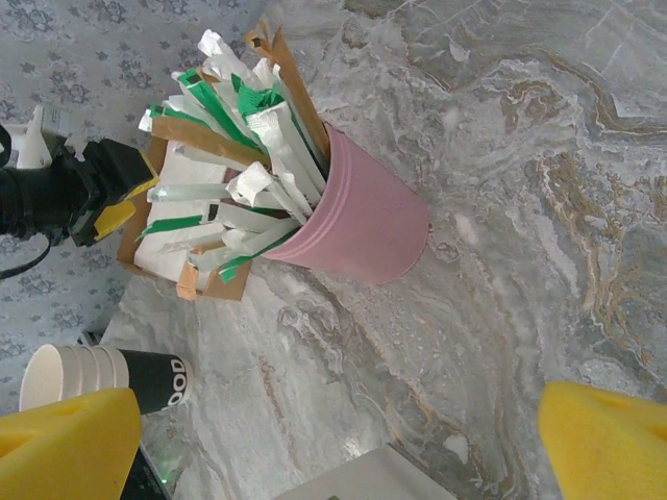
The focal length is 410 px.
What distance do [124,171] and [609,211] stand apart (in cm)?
41.4

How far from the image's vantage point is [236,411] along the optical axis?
0.464 m

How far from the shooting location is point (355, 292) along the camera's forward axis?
407mm

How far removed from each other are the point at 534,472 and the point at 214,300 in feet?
1.282

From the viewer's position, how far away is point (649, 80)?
0.988ft

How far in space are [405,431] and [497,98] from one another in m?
0.307

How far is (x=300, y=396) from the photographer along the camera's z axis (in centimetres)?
41.9

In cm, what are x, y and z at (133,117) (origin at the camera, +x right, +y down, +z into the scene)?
(-29.8, -19.8, 59.9)

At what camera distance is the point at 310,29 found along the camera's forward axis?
1.727ft

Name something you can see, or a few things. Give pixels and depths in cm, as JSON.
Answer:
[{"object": "pink cup", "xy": [360, 224], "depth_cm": 28.8}]

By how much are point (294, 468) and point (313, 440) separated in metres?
0.037

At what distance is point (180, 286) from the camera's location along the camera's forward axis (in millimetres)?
238

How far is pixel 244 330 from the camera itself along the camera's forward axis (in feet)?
1.584

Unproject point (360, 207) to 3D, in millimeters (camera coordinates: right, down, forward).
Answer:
(17, -29, 281)

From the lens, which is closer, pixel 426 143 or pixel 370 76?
pixel 426 143

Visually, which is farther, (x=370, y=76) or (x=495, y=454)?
(x=370, y=76)

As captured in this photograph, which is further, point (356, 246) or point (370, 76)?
point (370, 76)

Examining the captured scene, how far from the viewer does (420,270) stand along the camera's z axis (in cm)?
37.3
